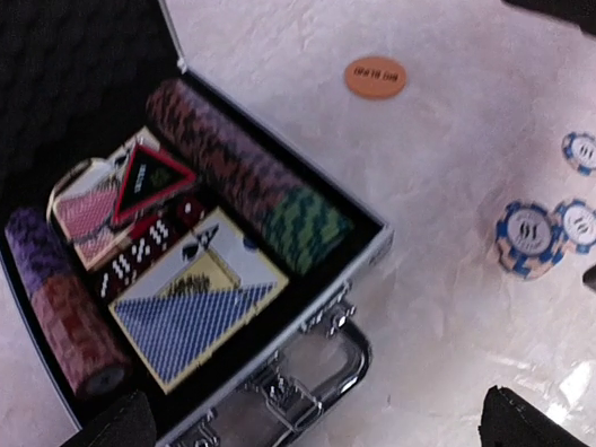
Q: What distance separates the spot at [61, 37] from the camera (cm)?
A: 19.9 cm.
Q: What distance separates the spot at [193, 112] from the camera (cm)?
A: 24.5 cm.
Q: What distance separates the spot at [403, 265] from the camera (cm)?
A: 22.8 cm.
